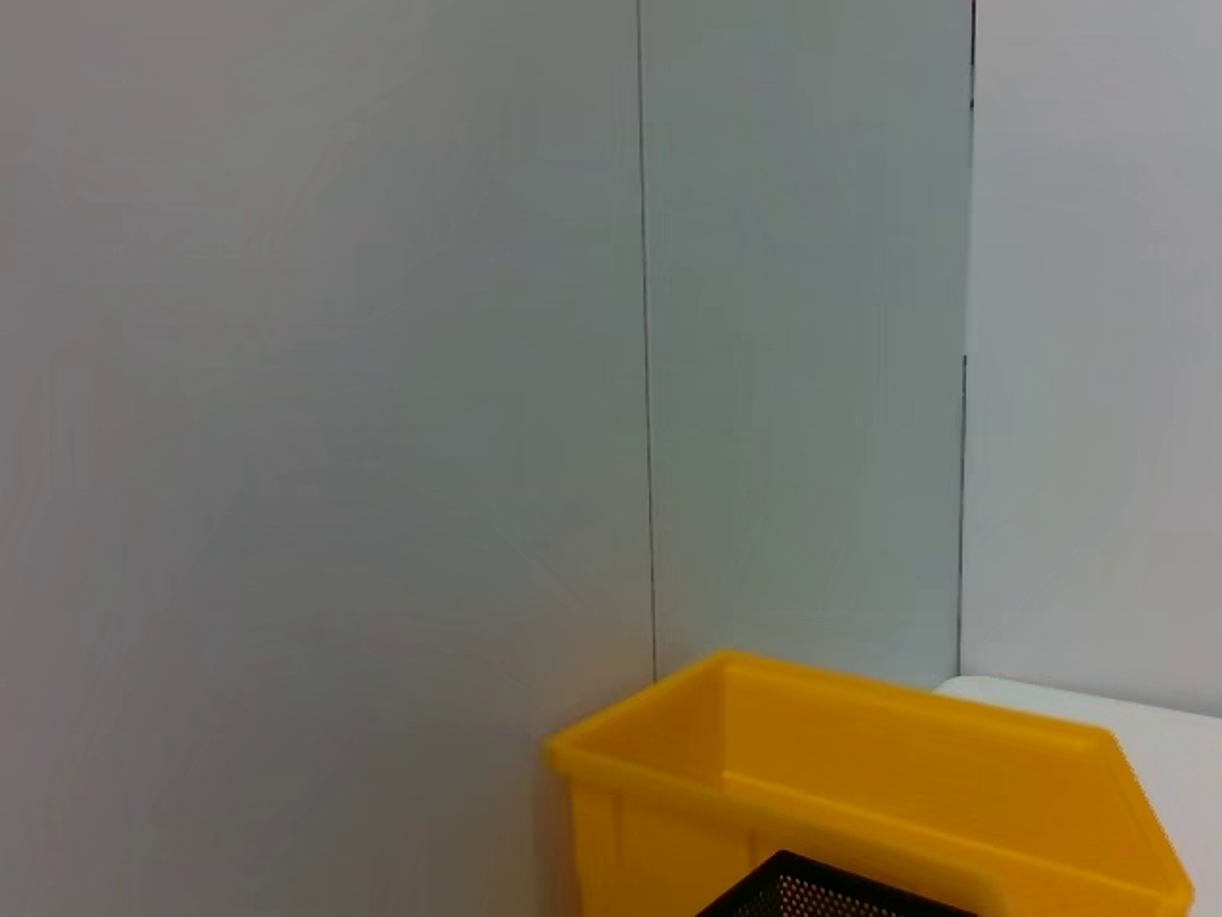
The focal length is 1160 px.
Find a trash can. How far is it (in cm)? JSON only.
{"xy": [860, 767], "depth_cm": 53.1}
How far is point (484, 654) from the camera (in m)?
0.46
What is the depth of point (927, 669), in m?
0.84
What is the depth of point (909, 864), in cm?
38.0
